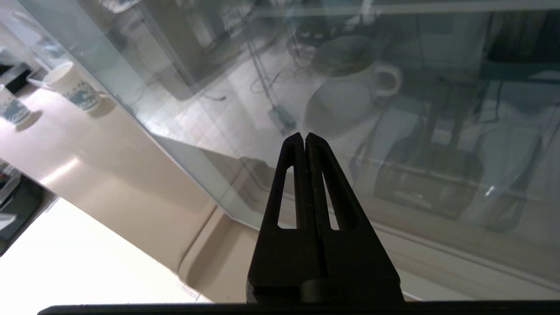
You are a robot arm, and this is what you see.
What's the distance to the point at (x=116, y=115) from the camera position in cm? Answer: 66.4 centimetres.
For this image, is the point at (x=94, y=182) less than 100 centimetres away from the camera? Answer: Yes.
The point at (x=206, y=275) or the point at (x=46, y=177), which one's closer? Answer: The point at (x=206, y=275).
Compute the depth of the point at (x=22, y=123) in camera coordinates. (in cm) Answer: 79.6 centimetres.
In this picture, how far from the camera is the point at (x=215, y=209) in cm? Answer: 37.0 centimetres.
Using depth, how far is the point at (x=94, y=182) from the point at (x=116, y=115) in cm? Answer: 20.4 centimetres.
